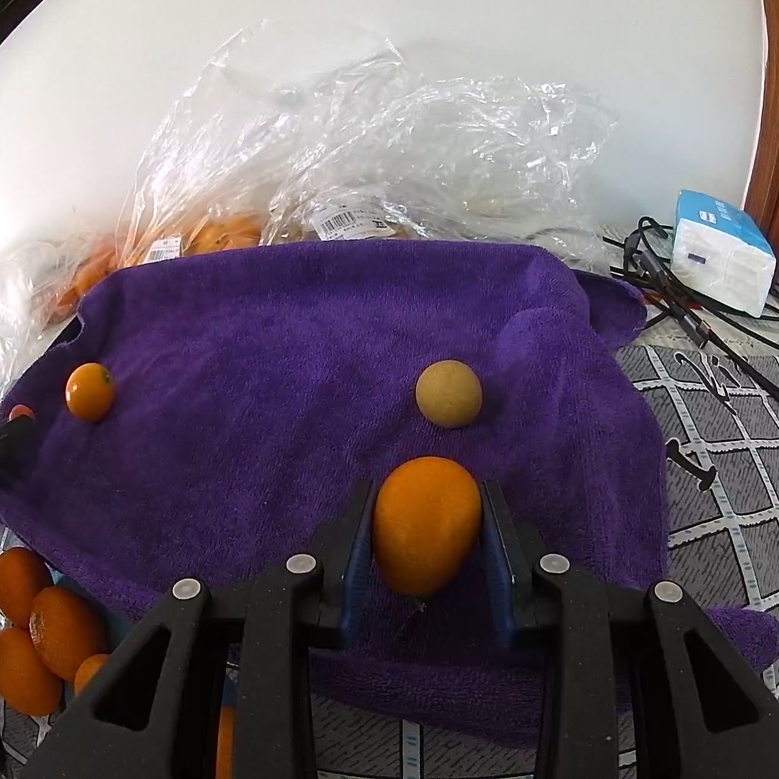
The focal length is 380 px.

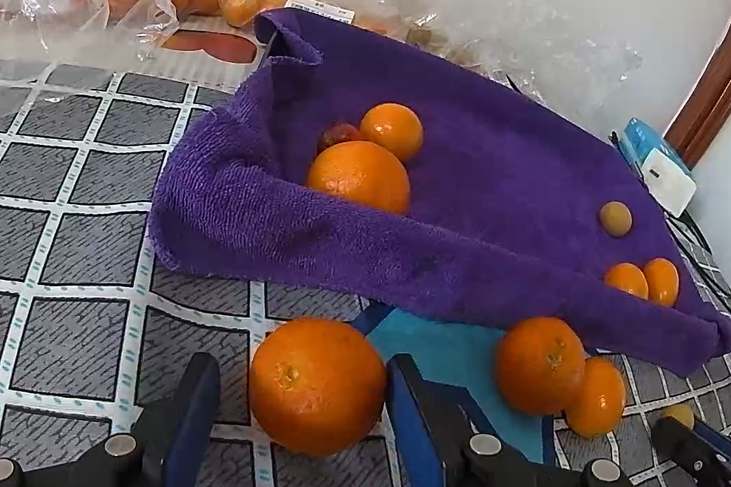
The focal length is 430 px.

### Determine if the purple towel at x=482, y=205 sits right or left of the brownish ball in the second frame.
Left.

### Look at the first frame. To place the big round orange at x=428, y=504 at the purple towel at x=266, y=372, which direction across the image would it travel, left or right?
Left.

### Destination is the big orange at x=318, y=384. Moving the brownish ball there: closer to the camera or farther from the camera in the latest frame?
Closer.

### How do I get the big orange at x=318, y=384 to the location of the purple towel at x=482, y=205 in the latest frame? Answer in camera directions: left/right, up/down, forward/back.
Right by 9.8 centimeters / up by 6.1 centimeters / forward by 12.2 centimeters.

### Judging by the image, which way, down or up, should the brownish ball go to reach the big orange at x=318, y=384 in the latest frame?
Down.

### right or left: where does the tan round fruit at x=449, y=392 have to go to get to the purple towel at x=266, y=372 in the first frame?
Left.

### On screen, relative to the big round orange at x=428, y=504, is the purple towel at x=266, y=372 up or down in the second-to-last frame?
Up.

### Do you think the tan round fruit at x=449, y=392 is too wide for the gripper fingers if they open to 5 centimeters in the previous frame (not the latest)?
No.

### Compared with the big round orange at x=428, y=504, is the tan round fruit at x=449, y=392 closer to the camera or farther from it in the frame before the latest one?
Farther.

